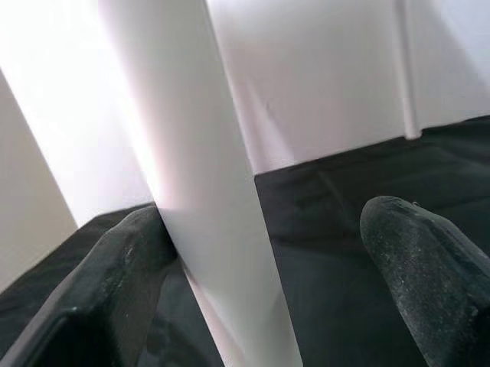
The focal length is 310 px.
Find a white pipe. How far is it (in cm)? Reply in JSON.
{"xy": [184, 129], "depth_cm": 7.3}
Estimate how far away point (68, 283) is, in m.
0.06
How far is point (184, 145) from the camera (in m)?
0.07
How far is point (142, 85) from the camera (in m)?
0.07
